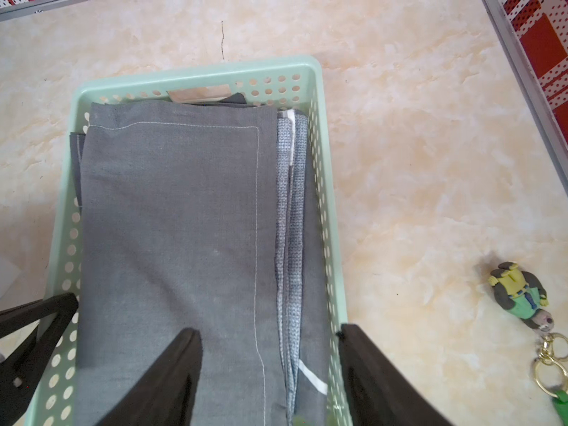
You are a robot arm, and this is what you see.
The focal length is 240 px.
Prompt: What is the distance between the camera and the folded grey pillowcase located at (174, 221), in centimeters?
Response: 21.3

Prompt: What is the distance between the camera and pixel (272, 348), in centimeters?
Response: 20.0

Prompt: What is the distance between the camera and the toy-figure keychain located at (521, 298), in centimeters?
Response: 24.6

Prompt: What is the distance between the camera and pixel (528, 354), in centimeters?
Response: 25.4

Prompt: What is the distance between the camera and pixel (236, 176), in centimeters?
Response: 22.4

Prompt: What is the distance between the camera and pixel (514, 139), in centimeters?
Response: 30.5

